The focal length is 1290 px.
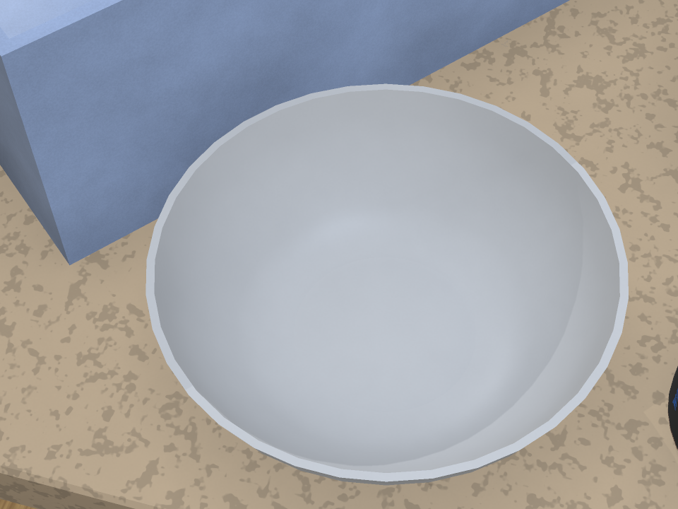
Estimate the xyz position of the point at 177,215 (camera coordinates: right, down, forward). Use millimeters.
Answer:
(-60, -15, 479)

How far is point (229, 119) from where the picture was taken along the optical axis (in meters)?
0.519

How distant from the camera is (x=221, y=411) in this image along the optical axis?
0.437 m

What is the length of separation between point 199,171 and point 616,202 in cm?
17.6

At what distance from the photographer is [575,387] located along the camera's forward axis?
440 millimetres

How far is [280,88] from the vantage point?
0.524m

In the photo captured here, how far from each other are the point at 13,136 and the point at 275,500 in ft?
0.551

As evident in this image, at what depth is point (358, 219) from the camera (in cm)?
52.3

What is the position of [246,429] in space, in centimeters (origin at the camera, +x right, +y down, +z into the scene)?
(-3.2, 5.9, 43.8)

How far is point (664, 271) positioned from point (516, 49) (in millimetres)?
133

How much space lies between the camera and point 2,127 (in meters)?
0.498

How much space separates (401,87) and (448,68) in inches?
3.20

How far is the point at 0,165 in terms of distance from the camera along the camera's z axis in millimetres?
554

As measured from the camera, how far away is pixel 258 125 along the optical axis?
500 mm

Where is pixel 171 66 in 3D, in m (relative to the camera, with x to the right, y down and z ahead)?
(-0.062, -0.070, 0.477)

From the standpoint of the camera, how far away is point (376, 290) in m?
0.508

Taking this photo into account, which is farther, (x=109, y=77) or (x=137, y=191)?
(x=137, y=191)

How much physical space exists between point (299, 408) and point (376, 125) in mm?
119

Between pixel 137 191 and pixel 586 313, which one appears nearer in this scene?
pixel 586 313

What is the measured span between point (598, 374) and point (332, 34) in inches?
7.09
